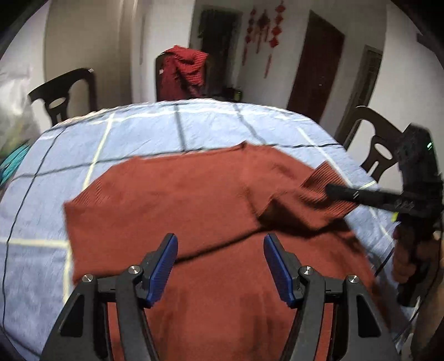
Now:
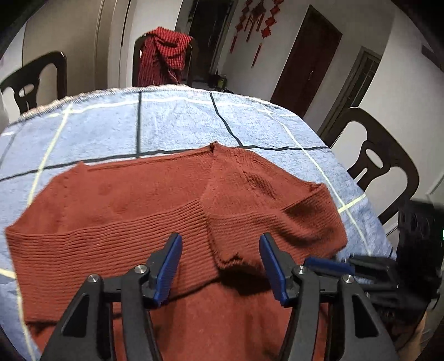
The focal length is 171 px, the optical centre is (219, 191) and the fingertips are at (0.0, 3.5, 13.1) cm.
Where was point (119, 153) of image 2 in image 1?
[168, 150]
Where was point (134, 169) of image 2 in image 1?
[184, 161]
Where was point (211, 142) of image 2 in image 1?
[242, 142]
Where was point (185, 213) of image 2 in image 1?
[228, 189]
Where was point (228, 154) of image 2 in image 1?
[256, 150]
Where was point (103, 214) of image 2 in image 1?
[162, 191]
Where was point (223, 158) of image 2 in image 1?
[252, 152]
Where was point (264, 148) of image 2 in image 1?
[283, 146]
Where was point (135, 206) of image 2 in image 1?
[187, 185]
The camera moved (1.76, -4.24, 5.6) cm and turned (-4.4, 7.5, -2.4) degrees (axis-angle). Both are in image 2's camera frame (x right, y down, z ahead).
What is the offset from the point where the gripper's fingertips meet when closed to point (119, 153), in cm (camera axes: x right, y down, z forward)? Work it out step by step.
In image 1: (168, 150)
Lens distortion: too large to triangulate
Estimated depth ≈ 20.1 cm
Right of the camera ≈ -13.7 cm
Down from the camera ≈ -5.1 cm
From the fingertips = (right, down, depth) − fingertips = (-13.7, -5.1, 20.1) − (0.0, 3.5, 13.1) = (-13.7, -8.6, 7.0) cm
Would closing now pinch that exact spot? no
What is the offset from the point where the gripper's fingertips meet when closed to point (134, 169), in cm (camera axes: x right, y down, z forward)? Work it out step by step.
In image 1: (184, 161)
Lens distortion: too large to triangulate
Estimated depth ≈ 18.7 cm
Right of the camera ≈ -10.3 cm
Down from the camera ≈ -2.6 cm
From the fingertips = (right, down, depth) − fingertips = (-10.3, -2.6, 18.7) − (0.0, 3.5, 13.1) = (-10.3, -6.1, 5.6) cm
Would closing now pinch that exact spot? no
